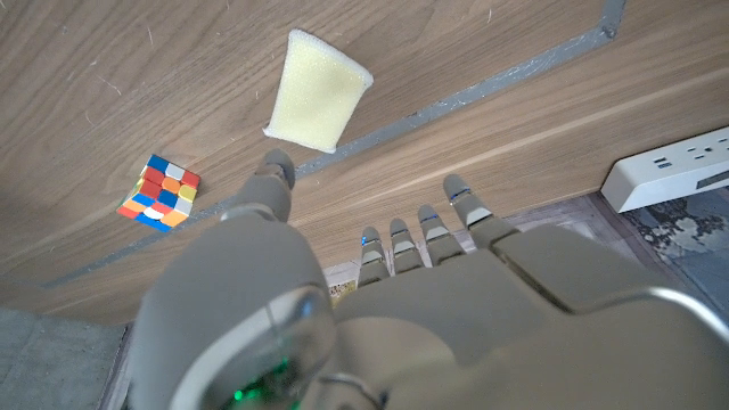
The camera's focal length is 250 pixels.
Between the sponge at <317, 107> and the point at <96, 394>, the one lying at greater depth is the point at <96, 394>.
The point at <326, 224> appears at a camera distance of 17.5 inches.
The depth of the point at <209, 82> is 9.6 inches.
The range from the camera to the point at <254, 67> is 9.3 inches.
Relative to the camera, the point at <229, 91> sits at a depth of 9.9 inches.
